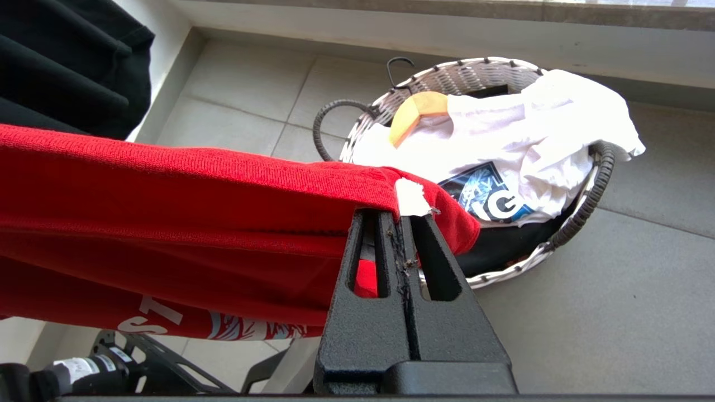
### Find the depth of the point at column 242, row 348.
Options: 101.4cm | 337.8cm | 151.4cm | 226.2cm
101.4cm

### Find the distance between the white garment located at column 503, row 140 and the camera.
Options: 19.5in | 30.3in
19.5in

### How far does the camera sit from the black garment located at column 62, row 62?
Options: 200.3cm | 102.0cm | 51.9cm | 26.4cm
51.9cm

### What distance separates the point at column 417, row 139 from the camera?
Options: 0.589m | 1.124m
0.589m

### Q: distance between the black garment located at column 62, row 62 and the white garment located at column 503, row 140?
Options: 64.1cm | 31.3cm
64.1cm

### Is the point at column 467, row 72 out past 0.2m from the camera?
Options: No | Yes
Yes

